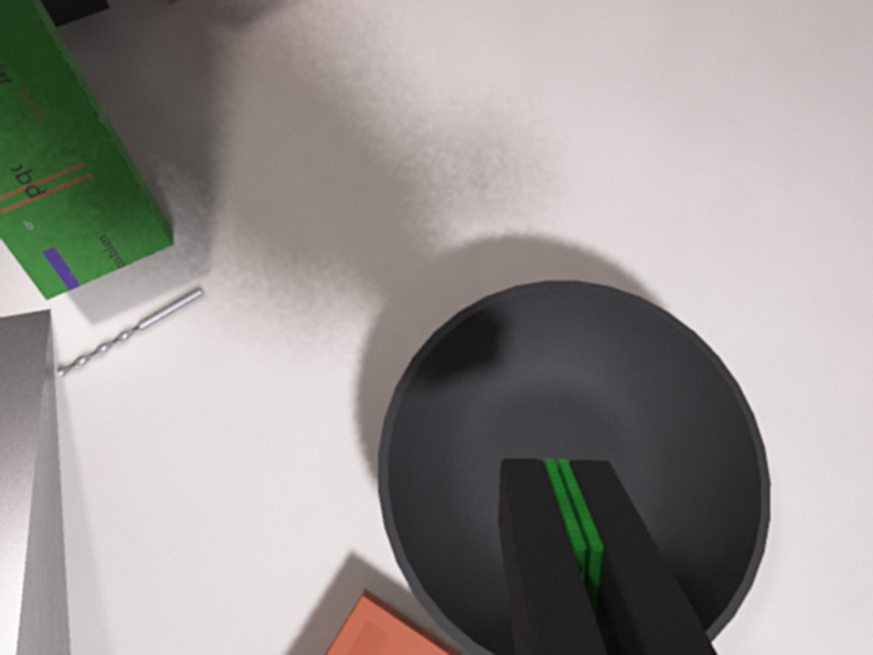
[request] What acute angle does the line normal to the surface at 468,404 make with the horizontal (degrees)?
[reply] 56
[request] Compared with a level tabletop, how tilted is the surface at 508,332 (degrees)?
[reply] 51
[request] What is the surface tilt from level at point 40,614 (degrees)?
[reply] 90
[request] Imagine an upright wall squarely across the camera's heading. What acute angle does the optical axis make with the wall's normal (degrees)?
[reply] 74
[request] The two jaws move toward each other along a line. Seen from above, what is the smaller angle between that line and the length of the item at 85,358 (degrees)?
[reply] 36
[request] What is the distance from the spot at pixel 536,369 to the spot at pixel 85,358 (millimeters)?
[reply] 153
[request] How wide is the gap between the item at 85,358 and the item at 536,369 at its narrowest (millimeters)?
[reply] 83
